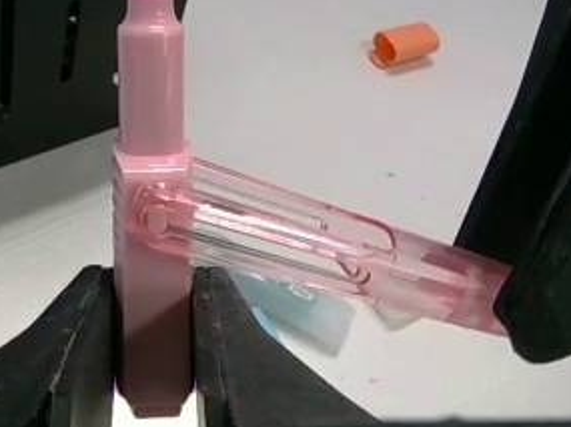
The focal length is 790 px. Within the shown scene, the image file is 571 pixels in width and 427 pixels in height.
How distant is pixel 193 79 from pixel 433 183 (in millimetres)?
151

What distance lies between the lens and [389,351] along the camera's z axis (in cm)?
38.4

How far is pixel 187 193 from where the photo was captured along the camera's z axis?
124 mm

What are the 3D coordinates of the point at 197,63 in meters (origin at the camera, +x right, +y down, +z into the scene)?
(-0.053, -0.090, 0.463)

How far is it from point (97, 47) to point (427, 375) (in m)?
0.218

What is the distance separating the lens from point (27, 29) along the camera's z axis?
1.030 ft

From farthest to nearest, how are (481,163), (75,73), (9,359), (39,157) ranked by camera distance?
(481,163), (39,157), (75,73), (9,359)

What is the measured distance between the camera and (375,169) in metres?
0.455

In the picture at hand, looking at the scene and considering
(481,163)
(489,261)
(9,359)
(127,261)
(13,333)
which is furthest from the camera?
(481,163)

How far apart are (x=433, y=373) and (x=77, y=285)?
0.929 ft

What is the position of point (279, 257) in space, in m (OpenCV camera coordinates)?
(-0.001, 0.007, 0.129)

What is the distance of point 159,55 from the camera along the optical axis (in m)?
0.118

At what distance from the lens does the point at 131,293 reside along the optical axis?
0.128 meters

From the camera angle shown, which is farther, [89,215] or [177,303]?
[89,215]

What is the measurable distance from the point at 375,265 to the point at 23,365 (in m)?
0.067

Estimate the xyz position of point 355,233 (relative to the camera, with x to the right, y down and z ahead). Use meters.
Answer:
(0.012, 0.003, 0.139)

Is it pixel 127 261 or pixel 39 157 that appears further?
pixel 39 157

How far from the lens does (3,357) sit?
3.75 inches

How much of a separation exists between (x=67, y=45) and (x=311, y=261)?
0.249 metres

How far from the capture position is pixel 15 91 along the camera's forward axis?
33.8cm

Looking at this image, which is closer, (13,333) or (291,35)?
(13,333)

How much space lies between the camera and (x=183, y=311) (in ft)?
0.430
